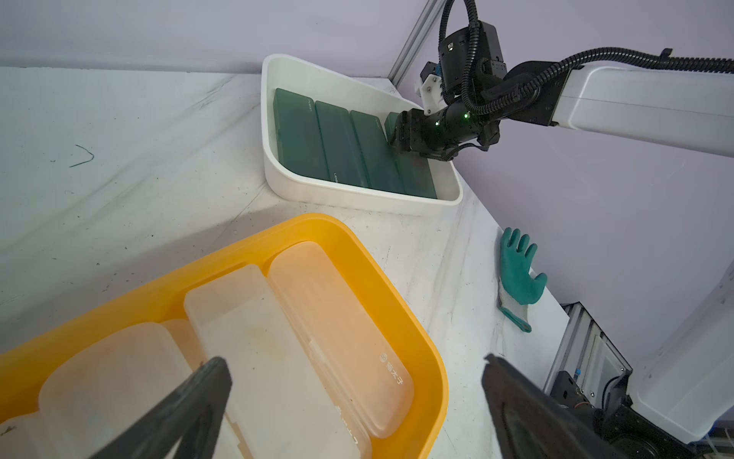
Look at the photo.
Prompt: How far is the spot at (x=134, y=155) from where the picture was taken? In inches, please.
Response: 12.3

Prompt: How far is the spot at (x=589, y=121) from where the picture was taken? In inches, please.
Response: 10.1

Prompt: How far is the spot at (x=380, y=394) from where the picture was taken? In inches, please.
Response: 11.0

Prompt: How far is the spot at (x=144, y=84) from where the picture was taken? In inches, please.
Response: 14.3

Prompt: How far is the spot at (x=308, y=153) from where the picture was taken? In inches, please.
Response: 16.0

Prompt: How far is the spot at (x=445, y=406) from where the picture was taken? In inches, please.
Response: 10.3

